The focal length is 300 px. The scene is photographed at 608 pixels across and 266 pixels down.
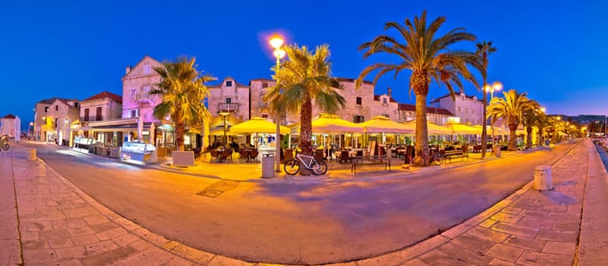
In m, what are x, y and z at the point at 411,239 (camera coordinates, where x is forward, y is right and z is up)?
(4.84, 1.73, -1.73)

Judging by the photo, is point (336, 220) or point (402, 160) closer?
point (336, 220)

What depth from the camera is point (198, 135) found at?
32950mm

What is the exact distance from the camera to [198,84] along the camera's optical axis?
18080mm

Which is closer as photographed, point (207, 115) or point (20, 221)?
point (20, 221)

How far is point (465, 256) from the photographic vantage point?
407cm

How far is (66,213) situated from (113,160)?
1461cm

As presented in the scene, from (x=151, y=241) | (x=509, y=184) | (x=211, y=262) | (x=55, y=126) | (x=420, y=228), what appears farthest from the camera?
(x=55, y=126)

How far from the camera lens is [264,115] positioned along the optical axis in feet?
115

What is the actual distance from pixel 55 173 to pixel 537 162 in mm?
26495

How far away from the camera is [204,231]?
5.17 metres

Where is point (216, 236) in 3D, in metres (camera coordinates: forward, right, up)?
(4.94, -1.46, -1.72)

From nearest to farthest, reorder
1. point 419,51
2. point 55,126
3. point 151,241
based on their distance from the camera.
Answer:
point 151,241 → point 419,51 → point 55,126

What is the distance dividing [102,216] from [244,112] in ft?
97.5

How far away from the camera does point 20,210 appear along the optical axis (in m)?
6.19

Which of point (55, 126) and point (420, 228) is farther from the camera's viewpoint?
point (55, 126)

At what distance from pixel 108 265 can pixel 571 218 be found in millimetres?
8064

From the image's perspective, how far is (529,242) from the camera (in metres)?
4.61

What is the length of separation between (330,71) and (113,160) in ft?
49.1

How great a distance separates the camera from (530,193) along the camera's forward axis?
8.60 metres

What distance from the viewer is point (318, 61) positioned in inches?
523

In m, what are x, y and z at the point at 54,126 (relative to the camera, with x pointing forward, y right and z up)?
(52.15, -44.30, 1.11)

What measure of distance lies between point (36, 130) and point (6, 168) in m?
66.4
